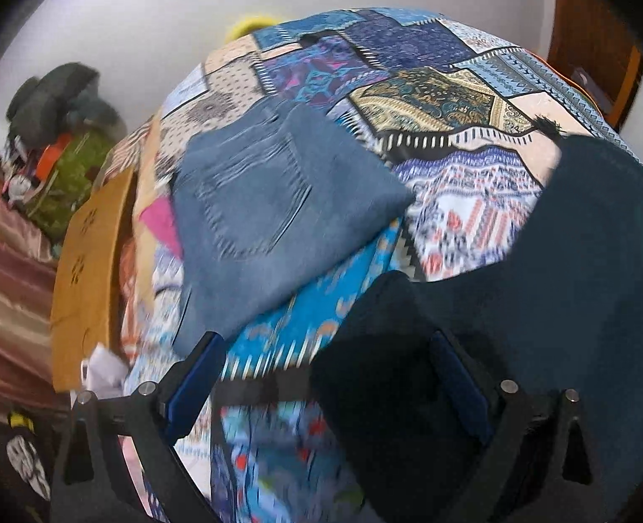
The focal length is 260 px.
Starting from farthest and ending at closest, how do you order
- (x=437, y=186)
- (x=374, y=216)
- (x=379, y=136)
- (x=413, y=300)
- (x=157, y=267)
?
(x=157, y=267), (x=379, y=136), (x=437, y=186), (x=374, y=216), (x=413, y=300)

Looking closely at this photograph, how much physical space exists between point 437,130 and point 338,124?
105mm

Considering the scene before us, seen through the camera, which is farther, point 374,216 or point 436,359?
point 374,216

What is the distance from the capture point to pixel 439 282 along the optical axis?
13.5cm

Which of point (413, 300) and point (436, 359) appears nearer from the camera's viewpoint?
point (436, 359)

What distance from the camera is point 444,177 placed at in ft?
0.623

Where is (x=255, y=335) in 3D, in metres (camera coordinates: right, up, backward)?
(-0.050, -0.056, -0.188)

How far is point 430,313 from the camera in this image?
0.121 metres

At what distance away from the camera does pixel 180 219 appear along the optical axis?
0.834 ft

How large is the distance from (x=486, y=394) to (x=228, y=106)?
20.71 inches

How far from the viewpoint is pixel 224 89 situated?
1.339 feet

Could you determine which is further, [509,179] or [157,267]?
[157,267]

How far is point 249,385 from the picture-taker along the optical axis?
17.6 centimetres

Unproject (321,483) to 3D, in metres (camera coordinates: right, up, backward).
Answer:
(-0.001, -0.123, -0.103)

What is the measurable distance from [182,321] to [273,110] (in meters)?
0.272

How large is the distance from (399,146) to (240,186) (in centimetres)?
16.1

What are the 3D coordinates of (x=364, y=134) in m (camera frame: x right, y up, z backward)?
(0.040, 0.121, -0.222)

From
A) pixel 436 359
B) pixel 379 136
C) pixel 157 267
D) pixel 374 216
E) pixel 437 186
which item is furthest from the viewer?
pixel 157 267

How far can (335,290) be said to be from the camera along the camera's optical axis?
6.44 inches

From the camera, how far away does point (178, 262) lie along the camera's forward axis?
29.0 centimetres

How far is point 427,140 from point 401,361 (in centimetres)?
20.6

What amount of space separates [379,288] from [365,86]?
0.936 feet

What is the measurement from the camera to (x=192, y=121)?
384 millimetres
